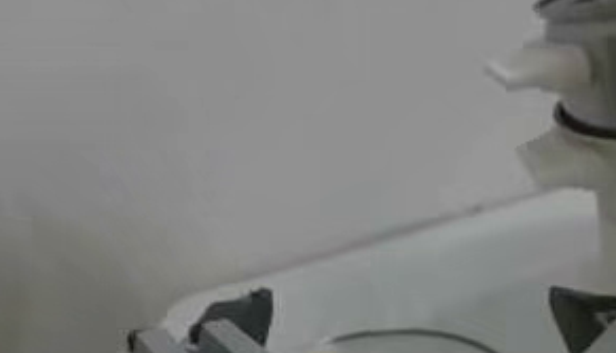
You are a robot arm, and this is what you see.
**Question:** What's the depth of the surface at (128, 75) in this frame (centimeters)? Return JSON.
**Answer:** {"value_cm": 75.6}

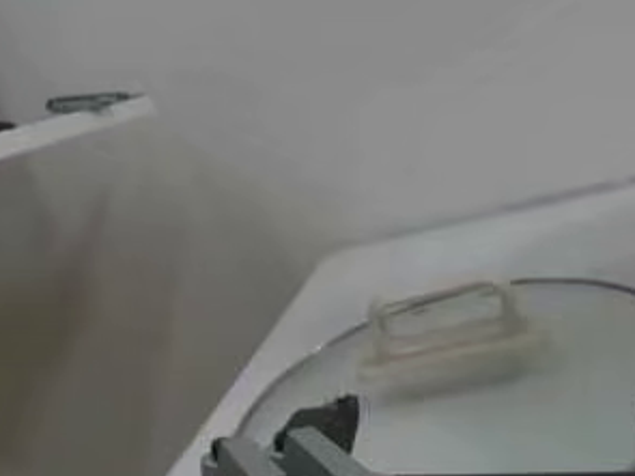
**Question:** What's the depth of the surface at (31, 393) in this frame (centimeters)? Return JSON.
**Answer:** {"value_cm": 100.3}

